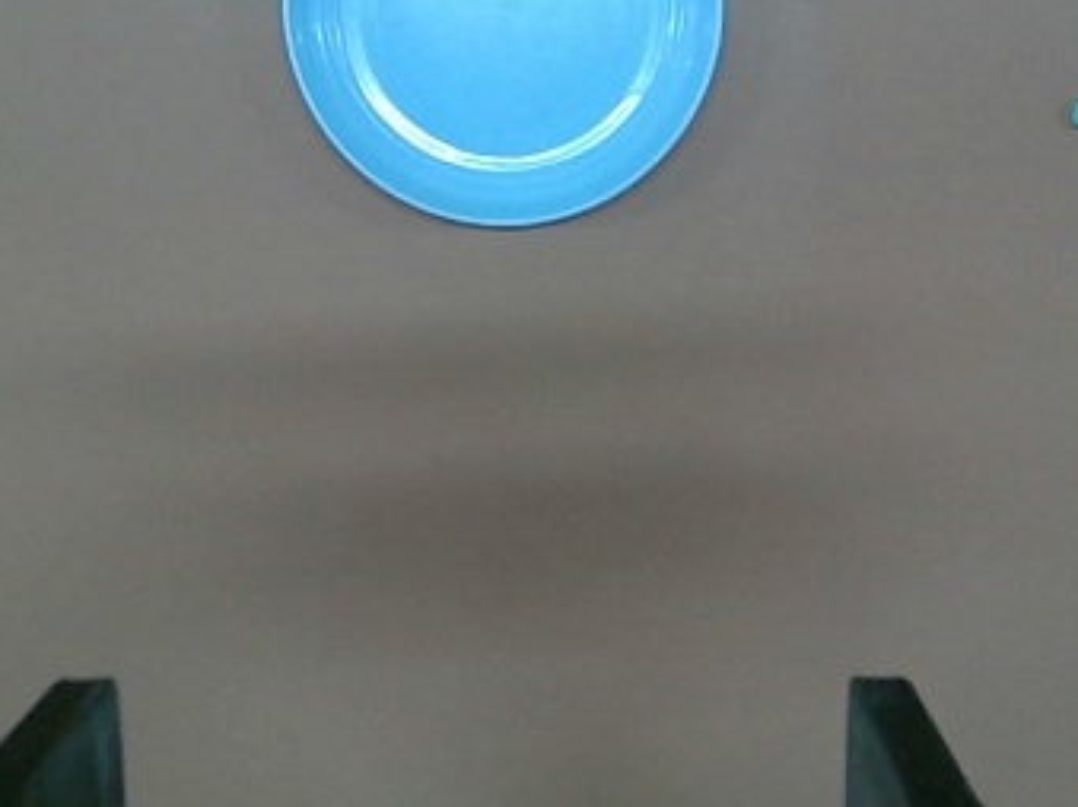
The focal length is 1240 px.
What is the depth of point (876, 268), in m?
0.603
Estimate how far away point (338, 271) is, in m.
0.593
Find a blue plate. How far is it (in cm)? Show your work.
Position in the image: (504, 11)
Endpoints: (284, 3), (720, 3)
Apparent size = 720 - 284 = 436 px
Physical size: about 19.7 cm
Depth = focal length * physical size / apparent size = 1240 * 19.7 / 436 = 56.0 cm
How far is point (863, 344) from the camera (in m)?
0.609
